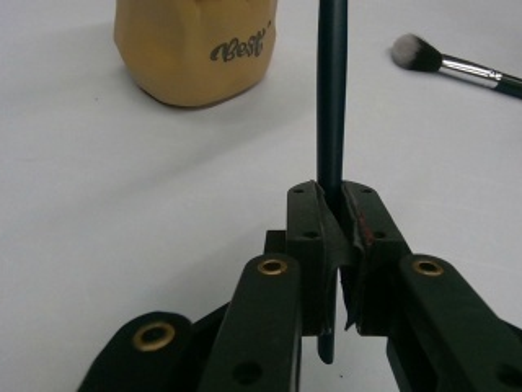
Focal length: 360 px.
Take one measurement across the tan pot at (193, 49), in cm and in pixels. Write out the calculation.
Actual size ~ 7.8 cm
Edges: (119, 53), (271, 53)
Apparent size = 271 - 119 = 152 px
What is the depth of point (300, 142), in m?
0.191
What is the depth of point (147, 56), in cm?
16.7
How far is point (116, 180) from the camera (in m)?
0.153
